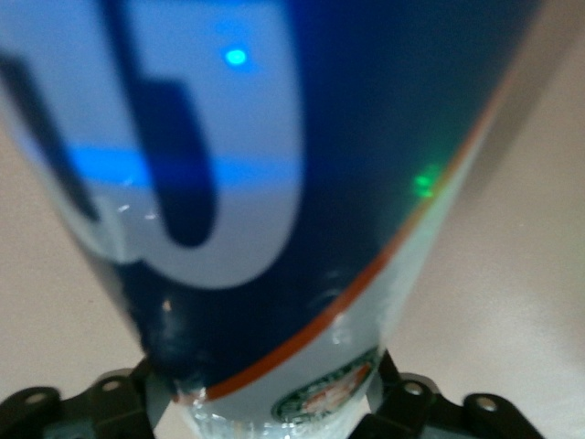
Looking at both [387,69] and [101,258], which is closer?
[387,69]

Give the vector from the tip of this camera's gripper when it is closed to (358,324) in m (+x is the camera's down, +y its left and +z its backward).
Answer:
(-0.014, -0.040, -0.003)

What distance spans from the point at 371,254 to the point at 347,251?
0.058ft

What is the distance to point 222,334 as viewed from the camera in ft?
0.378

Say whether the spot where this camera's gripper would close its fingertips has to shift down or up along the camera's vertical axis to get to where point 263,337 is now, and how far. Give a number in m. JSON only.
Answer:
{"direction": "up", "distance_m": 0.025}

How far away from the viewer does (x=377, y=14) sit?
0.265 feet

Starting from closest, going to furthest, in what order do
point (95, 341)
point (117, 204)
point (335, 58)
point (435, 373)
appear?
point (335, 58)
point (117, 204)
point (95, 341)
point (435, 373)

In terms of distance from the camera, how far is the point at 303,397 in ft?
0.405

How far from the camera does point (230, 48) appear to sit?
8.2cm

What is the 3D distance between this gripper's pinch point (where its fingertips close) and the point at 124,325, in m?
0.078

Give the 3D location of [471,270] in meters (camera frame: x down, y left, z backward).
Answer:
(0.023, -0.085, -0.170)

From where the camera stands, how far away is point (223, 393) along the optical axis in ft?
0.398

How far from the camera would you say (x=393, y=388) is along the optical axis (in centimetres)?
11.0

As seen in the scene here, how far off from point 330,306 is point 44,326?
0.476 feet

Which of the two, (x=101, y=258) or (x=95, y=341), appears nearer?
(x=101, y=258)

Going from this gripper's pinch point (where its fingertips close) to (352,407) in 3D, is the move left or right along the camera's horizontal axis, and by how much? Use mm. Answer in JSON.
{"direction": "right", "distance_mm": 34}

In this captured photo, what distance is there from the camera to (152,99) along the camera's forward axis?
89 mm

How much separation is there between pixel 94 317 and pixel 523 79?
20.0 centimetres

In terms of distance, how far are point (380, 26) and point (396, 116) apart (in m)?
0.026

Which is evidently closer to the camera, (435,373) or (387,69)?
(387,69)

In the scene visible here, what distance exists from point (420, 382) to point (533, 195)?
0.086 meters

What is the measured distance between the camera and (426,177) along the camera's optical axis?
125 mm

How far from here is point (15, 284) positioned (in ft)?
0.492

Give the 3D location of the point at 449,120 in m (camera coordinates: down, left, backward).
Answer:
(-0.032, -0.048, -0.109)

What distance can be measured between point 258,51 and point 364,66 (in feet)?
0.088

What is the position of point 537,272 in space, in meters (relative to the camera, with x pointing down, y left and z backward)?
(0.024, -0.121, -0.176)

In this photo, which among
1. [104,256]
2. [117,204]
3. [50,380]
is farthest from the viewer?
[50,380]
